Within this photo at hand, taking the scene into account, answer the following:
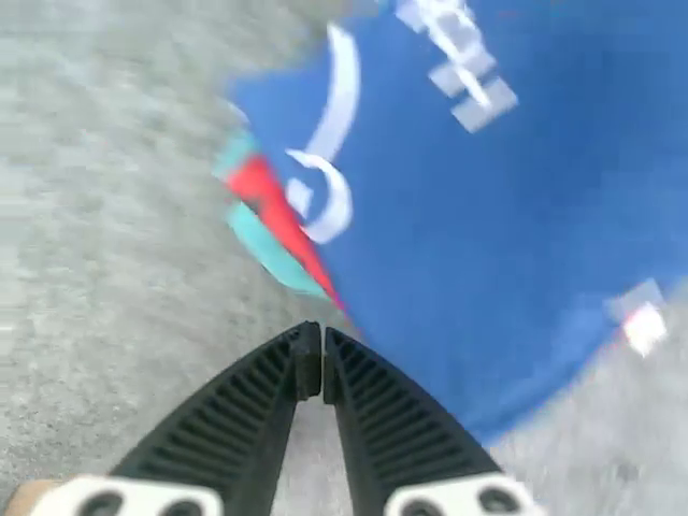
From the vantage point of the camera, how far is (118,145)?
0.207 m

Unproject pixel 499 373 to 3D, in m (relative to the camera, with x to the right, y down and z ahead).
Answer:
(0.054, 0.043, 0.182)

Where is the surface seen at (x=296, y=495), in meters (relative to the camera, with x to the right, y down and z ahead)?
(-0.032, 0.128, 0.263)

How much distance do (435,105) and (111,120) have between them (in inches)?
5.31

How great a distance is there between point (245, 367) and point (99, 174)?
14.4 centimetres

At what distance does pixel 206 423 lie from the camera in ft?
0.304

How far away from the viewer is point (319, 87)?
0.535 ft

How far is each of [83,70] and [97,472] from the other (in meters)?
0.196

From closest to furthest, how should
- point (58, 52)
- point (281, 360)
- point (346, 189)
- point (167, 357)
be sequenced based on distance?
point (281, 360)
point (346, 189)
point (58, 52)
point (167, 357)

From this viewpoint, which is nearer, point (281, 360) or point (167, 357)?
point (281, 360)

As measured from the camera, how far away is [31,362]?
23.2 centimetres

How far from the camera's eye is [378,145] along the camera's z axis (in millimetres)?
169

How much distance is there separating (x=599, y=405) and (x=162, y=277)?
237 mm

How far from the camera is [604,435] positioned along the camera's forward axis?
271mm

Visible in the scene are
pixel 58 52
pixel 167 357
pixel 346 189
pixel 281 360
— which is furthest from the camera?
pixel 167 357

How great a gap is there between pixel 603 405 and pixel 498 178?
0.530 feet

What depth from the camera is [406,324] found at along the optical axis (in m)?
0.179

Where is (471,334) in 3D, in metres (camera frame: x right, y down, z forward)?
(0.043, 0.029, 0.181)

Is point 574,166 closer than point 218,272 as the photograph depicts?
Yes

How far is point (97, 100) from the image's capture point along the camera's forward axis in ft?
0.661

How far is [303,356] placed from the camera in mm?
120

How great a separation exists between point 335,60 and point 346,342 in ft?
0.313

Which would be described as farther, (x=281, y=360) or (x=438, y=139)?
(x=438, y=139)
